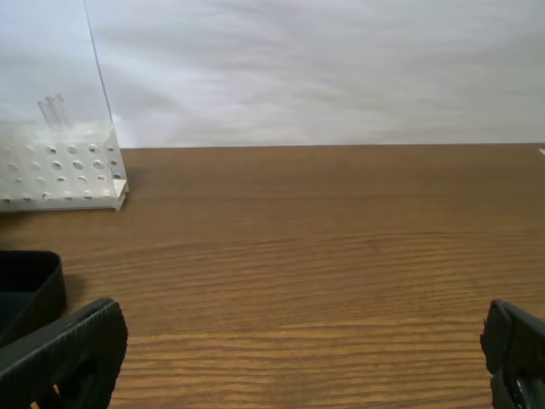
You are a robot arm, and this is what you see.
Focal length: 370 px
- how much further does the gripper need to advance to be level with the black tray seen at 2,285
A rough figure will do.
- 17cm
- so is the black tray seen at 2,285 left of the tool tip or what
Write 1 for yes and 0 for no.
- 1
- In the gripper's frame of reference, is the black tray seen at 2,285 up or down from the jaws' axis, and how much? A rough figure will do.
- down: 14cm
